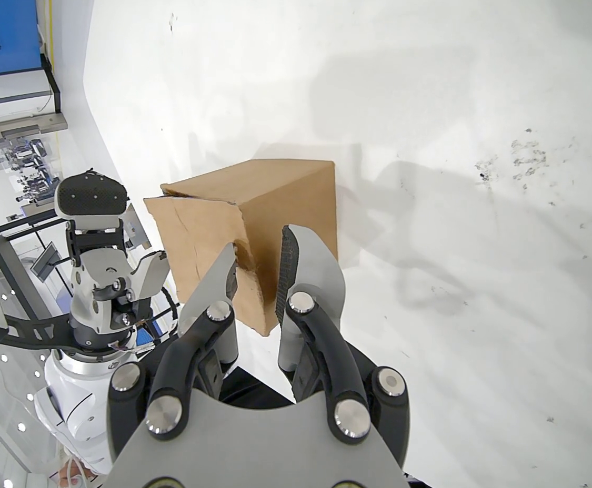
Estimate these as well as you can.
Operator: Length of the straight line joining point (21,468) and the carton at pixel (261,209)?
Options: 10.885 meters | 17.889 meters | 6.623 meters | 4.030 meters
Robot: 6.623 meters
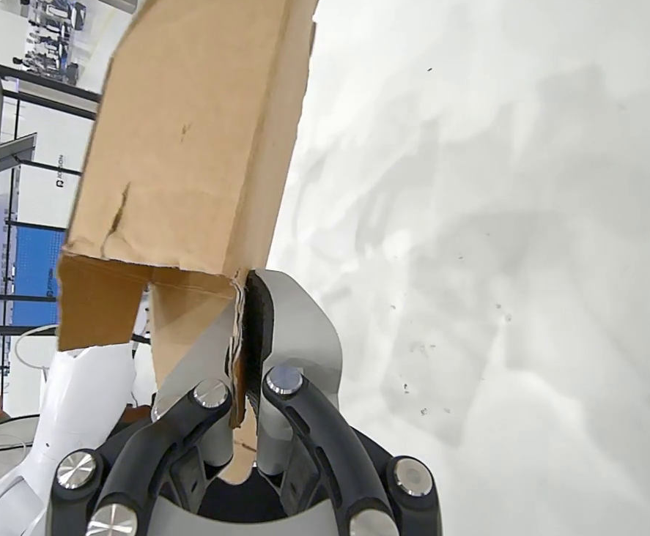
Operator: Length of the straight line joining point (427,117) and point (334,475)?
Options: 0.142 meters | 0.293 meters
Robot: 0.293 meters
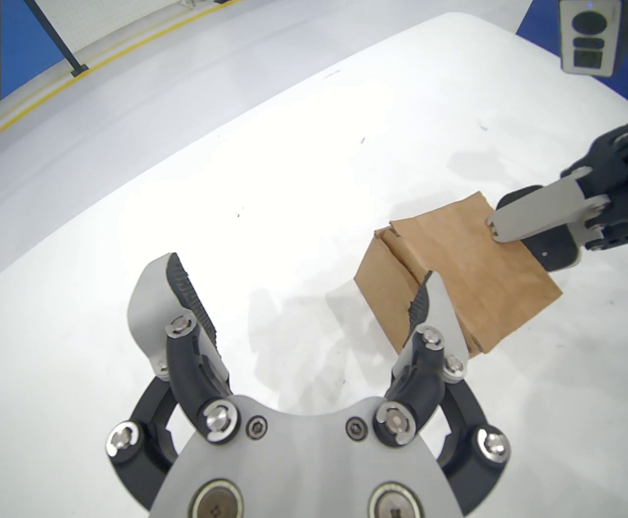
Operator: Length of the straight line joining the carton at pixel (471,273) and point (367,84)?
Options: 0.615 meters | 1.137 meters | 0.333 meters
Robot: 0.333 meters
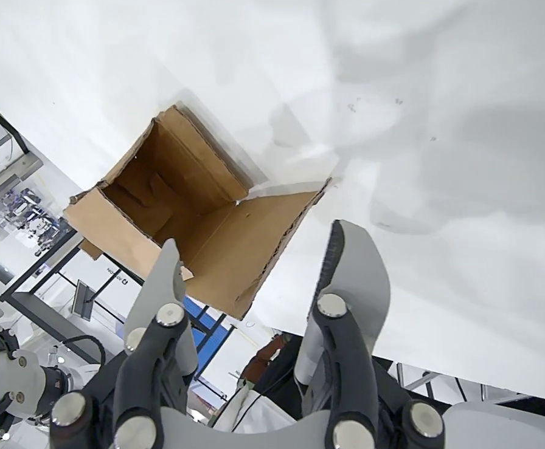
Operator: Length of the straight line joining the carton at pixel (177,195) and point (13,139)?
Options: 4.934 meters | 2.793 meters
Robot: 4.934 meters
